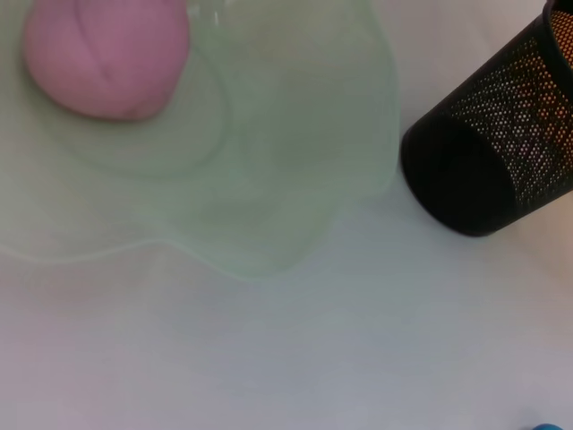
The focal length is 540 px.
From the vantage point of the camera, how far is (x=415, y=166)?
300 mm

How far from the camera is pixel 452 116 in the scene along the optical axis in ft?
0.916

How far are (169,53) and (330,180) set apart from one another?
10.5 centimetres

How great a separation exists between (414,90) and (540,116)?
0.370 feet

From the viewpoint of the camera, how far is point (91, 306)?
200mm

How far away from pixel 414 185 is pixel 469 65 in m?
0.137

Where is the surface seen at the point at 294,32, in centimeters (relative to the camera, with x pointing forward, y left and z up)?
(30.4, -0.8, 10.3)

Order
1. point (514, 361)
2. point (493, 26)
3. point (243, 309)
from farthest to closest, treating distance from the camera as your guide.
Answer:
point (493, 26) > point (514, 361) > point (243, 309)

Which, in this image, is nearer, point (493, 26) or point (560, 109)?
point (560, 109)

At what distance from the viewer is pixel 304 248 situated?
254 millimetres

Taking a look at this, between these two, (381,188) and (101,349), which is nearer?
(101,349)

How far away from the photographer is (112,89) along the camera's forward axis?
210mm

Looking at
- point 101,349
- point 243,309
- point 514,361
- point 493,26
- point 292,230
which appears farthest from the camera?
point 493,26

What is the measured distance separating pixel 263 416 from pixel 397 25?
0.892 feet

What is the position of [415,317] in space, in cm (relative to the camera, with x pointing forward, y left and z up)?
(26.7, -6.6, -4.9)

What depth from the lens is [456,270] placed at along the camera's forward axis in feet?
0.966

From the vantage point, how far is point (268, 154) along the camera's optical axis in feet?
0.880

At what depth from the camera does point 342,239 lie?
0.267 m

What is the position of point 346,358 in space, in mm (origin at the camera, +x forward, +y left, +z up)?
(239, -29, -62)

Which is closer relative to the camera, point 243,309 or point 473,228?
point 243,309

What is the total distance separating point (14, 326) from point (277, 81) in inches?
6.93

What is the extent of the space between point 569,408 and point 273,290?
0.581 feet

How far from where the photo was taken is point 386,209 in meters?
0.290
